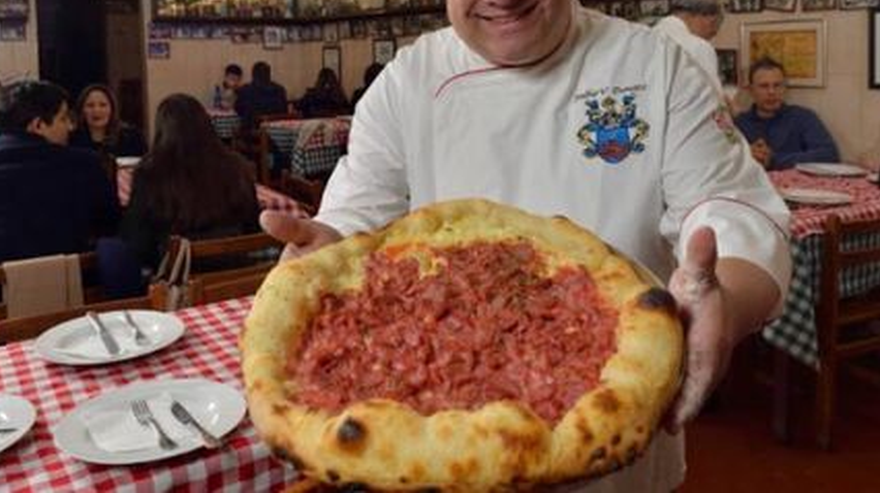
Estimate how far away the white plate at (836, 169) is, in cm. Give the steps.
Edge pixels: (797, 170), (868, 170)
Real span across the view ≈ 38.9 cm
Span in the image = 868 - 797 = 71 px
Focal length ≈ 860 px
Distance = focal length · real span / span in the image = 860 · 38.9 / 71 = 471.2 cm
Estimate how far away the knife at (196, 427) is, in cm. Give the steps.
Edge pixels: (170, 404), (218, 447)
Real span across the view ≈ 11.6 cm
Span in the image = √((218 - 170)² + (447 - 404)²) = 64 px
Distance = focal length · real span / span in the image = 860 · 11.6 / 64 = 155.9 cm
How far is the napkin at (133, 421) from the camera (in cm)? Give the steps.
Edge pixels: (89, 437), (195, 434)
Real span across the view ≈ 19.2 cm
Span in the image = √((195 - 89)² + (437 - 434)²) = 106 px
Distance = focal length · real span / span in the image = 860 · 19.2 / 106 = 155.8 cm
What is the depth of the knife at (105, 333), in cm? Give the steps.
Edge pixels: (90, 310), (117, 355)
Real span across the view ≈ 12.3 cm
Span in the image = √((117 - 90)² + (355 - 310)²) = 52 px
Distance = focal length · real span / span in the image = 860 · 12.3 / 52 = 203.4 cm
